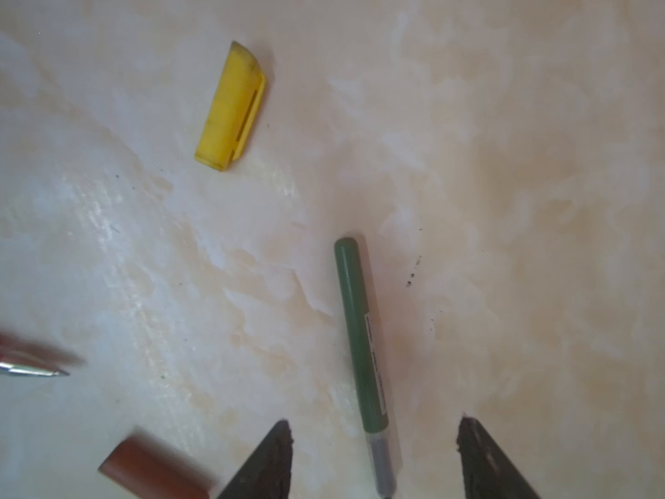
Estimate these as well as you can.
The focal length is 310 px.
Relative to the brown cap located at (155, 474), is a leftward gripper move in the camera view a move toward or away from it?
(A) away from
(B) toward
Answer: (B)
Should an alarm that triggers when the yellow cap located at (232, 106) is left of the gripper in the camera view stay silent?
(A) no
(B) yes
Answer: (A)
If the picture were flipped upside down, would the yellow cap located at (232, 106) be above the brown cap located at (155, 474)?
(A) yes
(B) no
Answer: (B)
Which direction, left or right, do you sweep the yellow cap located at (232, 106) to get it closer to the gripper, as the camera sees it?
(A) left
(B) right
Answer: (B)
